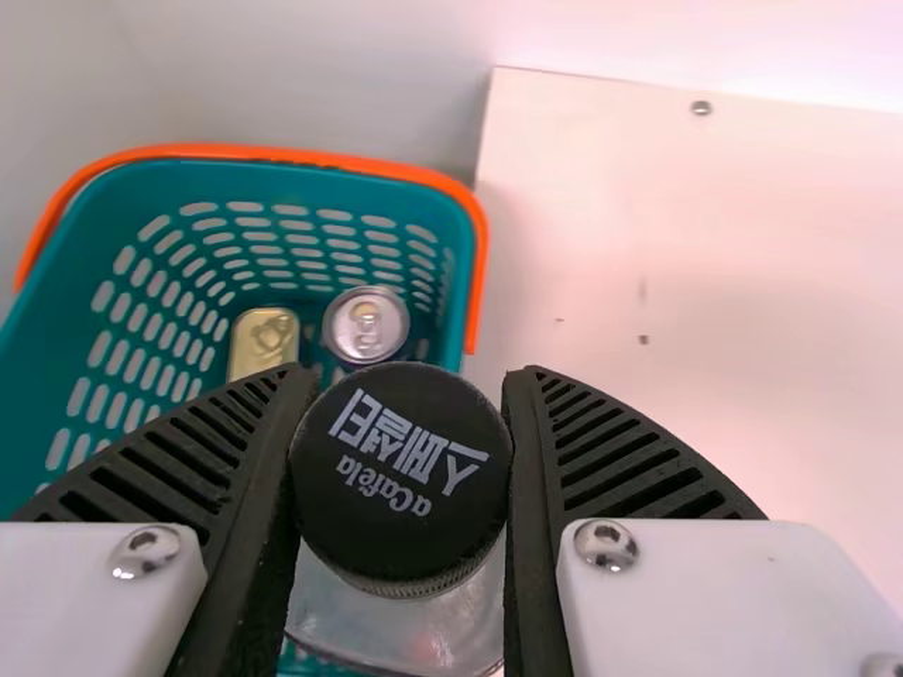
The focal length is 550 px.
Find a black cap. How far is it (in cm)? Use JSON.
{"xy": [402, 447], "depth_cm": 9.4}
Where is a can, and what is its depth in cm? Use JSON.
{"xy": [264, 332], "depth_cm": 46.9}
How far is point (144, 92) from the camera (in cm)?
52.1
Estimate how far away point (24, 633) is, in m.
0.057
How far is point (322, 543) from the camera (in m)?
0.089
